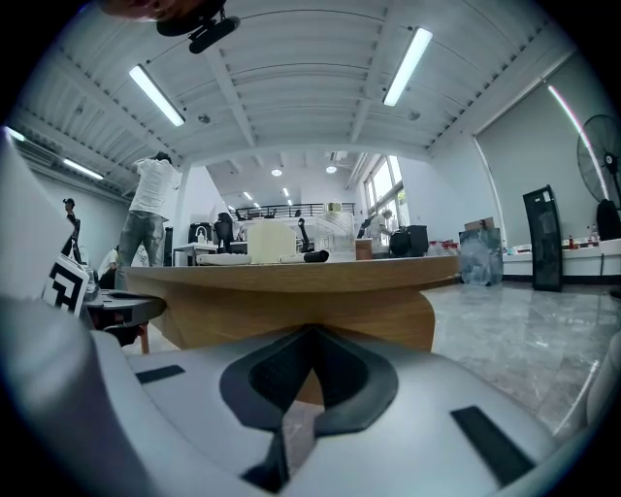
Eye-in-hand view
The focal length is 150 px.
Q1. From where the camera stands, is the spot at (x=288, y=139) or the spot at (x=239, y=190) closer?
A1. spot at (x=288, y=139)

Q2. Does the spot at (x=350, y=198) sit beyond the 12 m mark from the camera? (yes/no)
A2. No

Q3. Need depth of the spot at (x=407, y=173) from the camera. Report lengths in m. Digits only.
A3. 3.58

Q4. What distance separates the spot at (x=198, y=163) from the camera in m? Digits only.
A4. 2.43

Q5. Distance of the spot at (x=260, y=119) from the lens in m? Digits only.
A5. 1.97

Q6. I'd like the distance from the camera to the spot at (x=184, y=175). Report lengths in m. Digits only.
A6. 2.30

